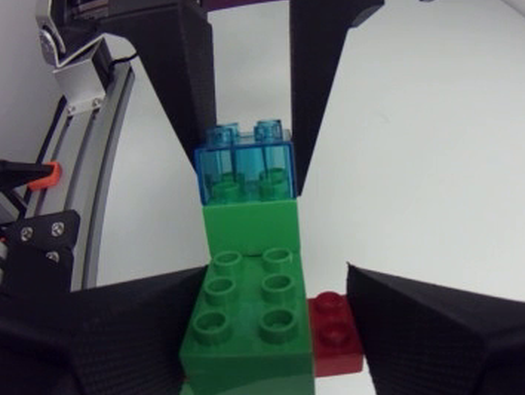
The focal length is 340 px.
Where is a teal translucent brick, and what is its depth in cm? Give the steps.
Location: (242, 159)
Edge pixels: (196, 166), (290, 158)
Apparent size = sqrt((290 - 196)**2 + (166 - 158)**2) = 94 px
Real size ~ 3.2 cm
Distance from the camera = focal length * real size / apparent size = 340 * 3.2 / 94 = 11.6 cm
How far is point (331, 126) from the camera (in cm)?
36.5
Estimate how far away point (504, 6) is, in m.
0.645
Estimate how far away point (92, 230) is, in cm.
27.3
